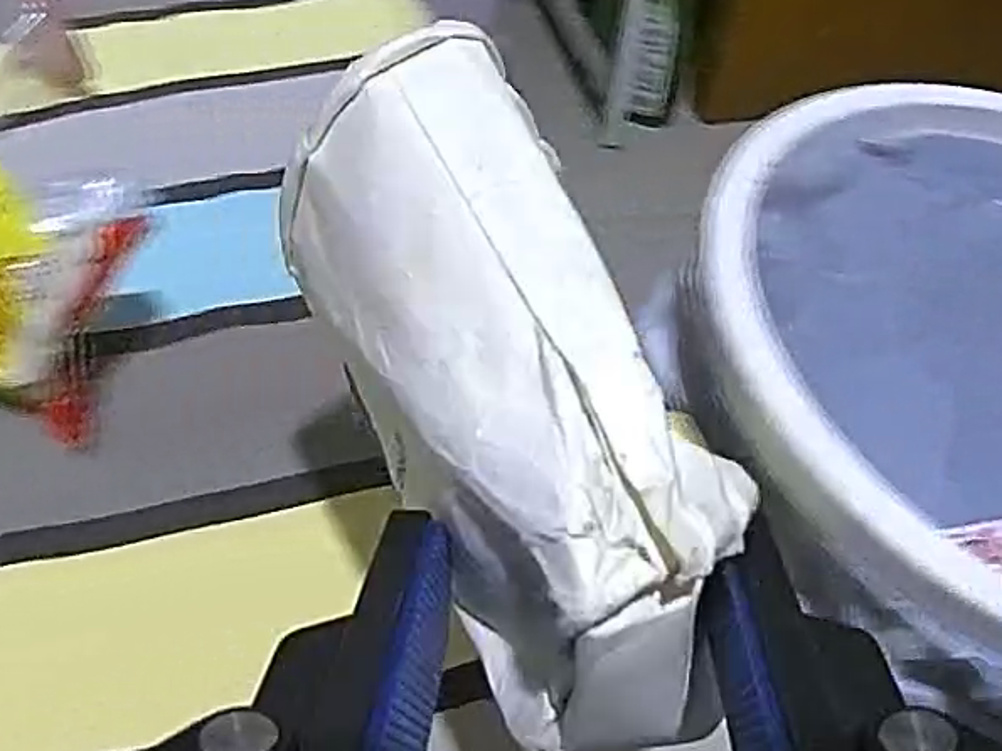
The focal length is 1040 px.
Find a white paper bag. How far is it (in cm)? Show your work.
Location: (440, 251)
Opposite edges: (368, 55), (693, 735)
Span in the image = sqrt((693 - 368)^2 + (735 - 55)^2) = 754 px
Real span ≈ 9.8 cm
Depth = focal length * real span / span in the image = 1040 * 9.8 / 754 = 13.5 cm
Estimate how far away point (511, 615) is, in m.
0.122
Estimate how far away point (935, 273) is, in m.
0.380
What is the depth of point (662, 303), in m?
0.305
